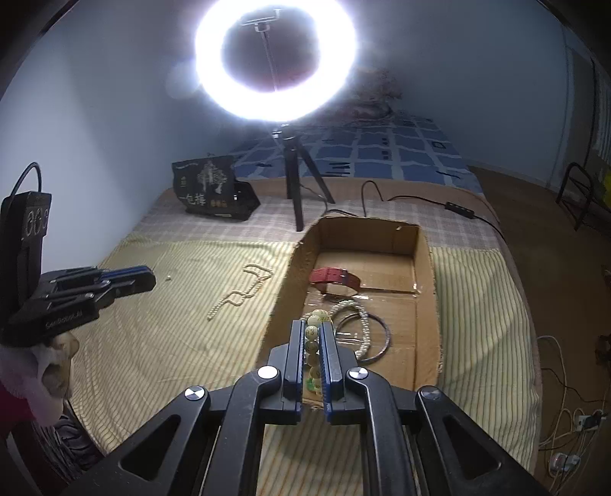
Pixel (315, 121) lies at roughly 999 mm from the camera.
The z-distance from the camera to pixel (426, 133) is 885 mm.
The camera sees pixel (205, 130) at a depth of 806 mm.
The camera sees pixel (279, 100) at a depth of 319 mm.
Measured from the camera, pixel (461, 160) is 657 mm away.
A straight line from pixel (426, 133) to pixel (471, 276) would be 923 mm long.
